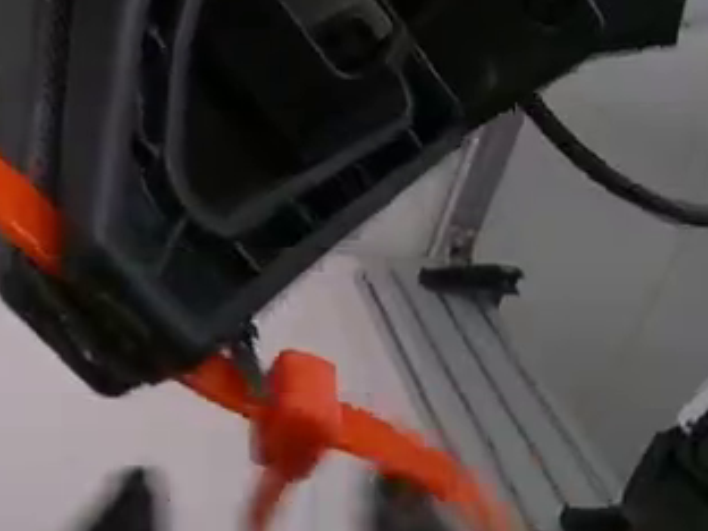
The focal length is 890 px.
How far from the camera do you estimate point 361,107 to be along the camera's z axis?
0.397 ft

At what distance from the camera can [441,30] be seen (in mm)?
135

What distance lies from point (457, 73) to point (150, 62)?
66mm

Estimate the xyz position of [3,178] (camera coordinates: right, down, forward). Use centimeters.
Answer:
(-2.7, -0.7, 6.6)

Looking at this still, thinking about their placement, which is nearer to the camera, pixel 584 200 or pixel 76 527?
pixel 76 527

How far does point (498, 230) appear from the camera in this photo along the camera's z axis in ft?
3.412

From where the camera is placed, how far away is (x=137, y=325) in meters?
0.069

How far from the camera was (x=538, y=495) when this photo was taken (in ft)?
2.257

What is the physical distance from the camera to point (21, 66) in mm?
84

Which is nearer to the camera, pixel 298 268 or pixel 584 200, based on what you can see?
pixel 298 268

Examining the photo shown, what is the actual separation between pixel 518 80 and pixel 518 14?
10 millimetres

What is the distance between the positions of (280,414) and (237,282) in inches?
0.53

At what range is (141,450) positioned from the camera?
62.9cm

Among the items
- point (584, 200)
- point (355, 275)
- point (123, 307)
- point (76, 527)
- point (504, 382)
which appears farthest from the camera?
point (584, 200)

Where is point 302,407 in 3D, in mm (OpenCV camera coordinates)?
(-5, 12, 77)

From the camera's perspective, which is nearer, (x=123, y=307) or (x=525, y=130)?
(x=123, y=307)

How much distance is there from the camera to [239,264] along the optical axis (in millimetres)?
86

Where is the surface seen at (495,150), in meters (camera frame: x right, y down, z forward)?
(0.149, -0.123, 0.955)

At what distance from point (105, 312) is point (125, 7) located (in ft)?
0.100

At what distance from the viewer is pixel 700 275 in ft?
3.862

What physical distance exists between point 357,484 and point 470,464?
91 mm

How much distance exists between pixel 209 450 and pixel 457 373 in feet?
0.817

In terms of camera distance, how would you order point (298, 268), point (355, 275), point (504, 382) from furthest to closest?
point (355, 275) → point (504, 382) → point (298, 268)
